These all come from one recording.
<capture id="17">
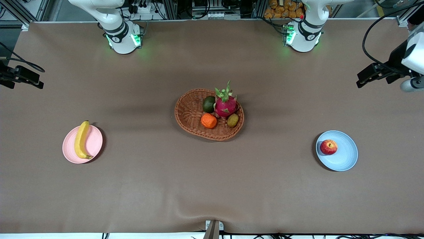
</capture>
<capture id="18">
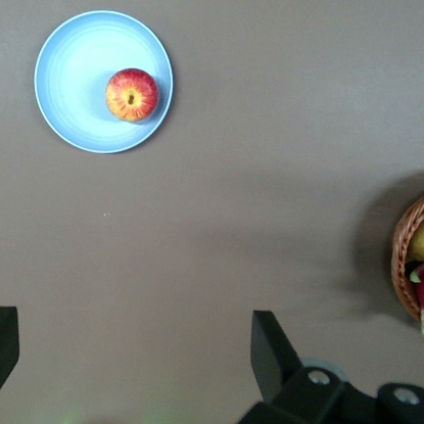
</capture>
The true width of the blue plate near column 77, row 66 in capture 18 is 0.201 meters.
